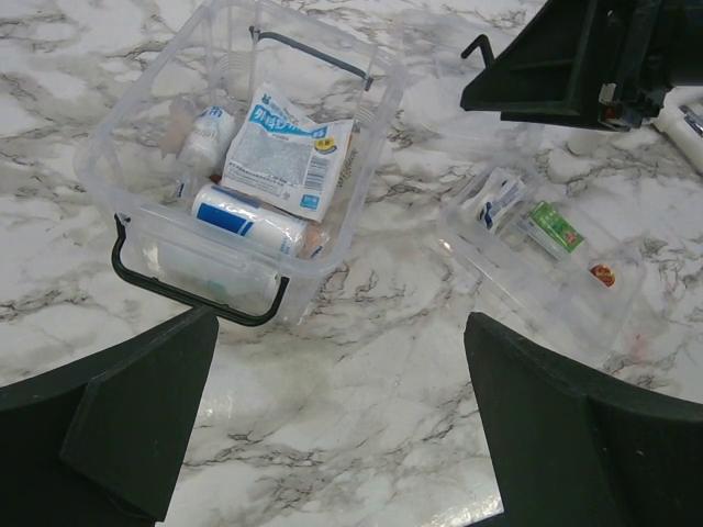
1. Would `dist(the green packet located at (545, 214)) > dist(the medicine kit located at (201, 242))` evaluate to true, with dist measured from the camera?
yes
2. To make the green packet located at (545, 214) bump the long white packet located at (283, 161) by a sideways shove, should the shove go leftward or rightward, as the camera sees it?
leftward
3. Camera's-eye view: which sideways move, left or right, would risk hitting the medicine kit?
left
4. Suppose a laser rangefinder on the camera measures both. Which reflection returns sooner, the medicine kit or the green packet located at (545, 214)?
the medicine kit
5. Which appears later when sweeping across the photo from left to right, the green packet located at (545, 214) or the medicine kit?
the green packet
